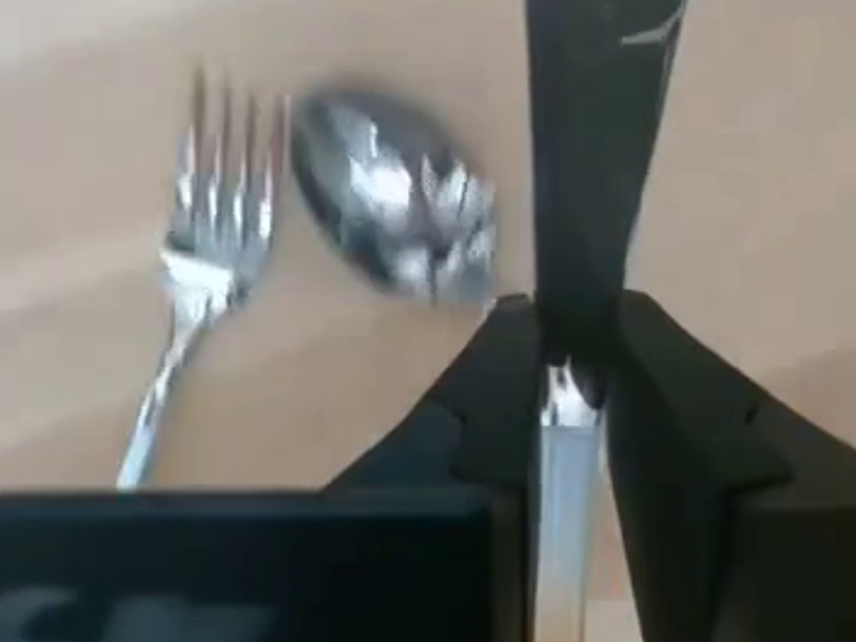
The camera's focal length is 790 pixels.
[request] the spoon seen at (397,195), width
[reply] roughly 4.8 centimeters
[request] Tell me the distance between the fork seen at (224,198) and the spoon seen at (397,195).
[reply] roughly 4.8 centimeters
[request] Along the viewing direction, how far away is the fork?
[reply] roughly 20.2 centimeters
